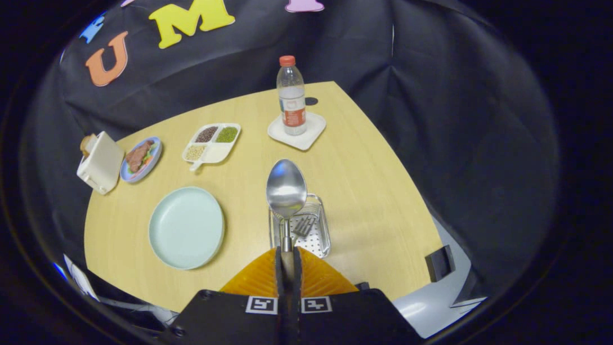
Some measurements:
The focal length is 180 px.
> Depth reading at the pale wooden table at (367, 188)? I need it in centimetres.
~36.3 centimetres
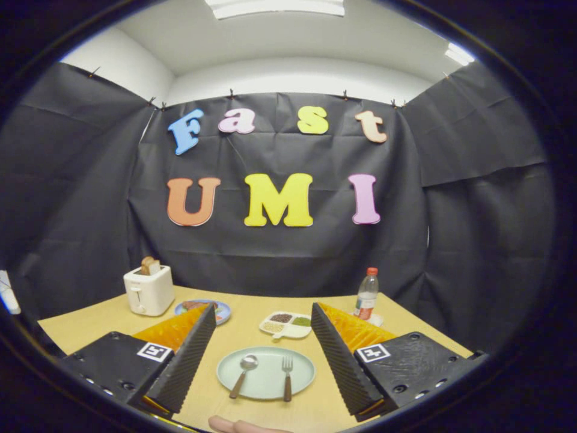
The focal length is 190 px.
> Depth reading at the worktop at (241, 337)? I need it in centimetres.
~44.1 centimetres
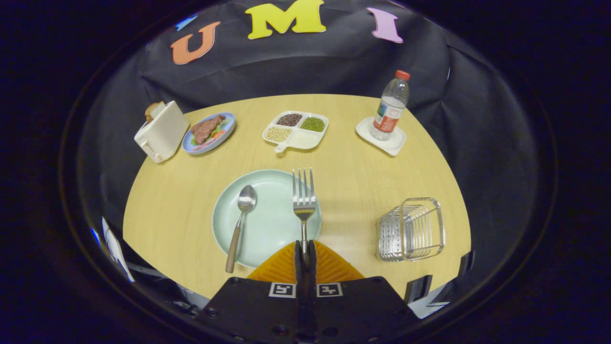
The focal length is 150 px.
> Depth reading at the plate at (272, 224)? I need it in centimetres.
~25.8 centimetres
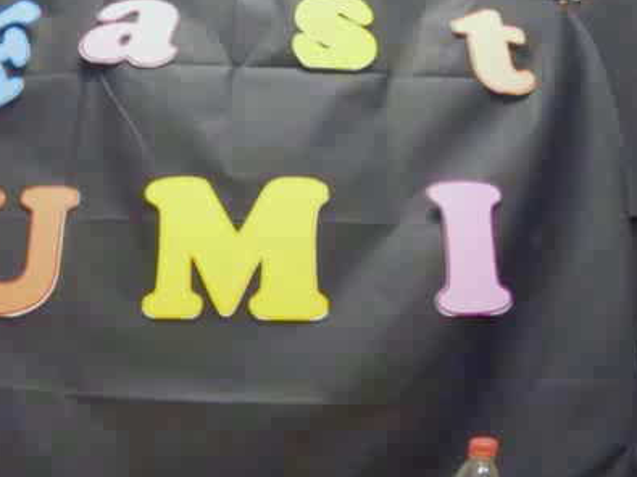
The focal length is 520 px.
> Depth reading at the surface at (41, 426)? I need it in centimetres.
~82.2 centimetres
